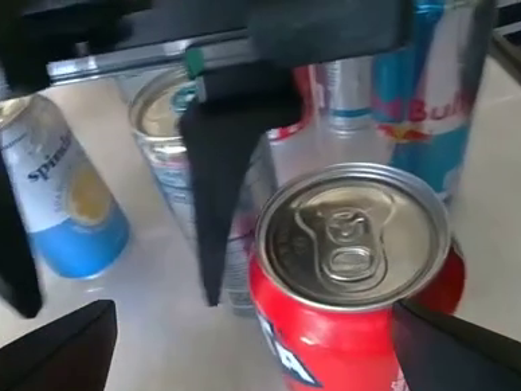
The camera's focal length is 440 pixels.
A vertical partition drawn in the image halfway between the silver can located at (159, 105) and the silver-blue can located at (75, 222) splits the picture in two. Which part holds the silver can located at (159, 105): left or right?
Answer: right
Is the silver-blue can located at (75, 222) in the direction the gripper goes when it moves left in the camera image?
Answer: yes
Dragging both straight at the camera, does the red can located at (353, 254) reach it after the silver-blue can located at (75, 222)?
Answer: no
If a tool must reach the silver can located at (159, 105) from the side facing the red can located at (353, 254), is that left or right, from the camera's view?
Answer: right
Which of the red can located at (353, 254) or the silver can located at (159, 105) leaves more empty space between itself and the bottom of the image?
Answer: the silver can
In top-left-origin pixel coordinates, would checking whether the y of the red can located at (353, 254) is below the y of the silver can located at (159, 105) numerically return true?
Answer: no
